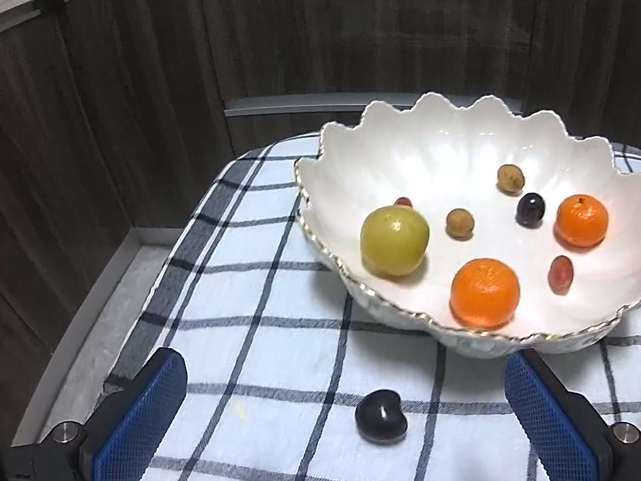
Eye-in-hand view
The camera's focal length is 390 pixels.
<question>From this view, does the green fruit at [394, 240] appear wider than 0.87 inches?
A: No
B: Yes</question>
<answer>B</answer>
<question>Across the image, toward the dark grape, which way does the green fruit at [394, 240] need to go? Left or right?
A: left
B: right</question>
<answer>B</answer>
<question>When the white scalloped bowl at [629, 241] is moved to the dark grape, does it go right or left in the photo?
A: right
B: left</question>
<answer>B</answer>
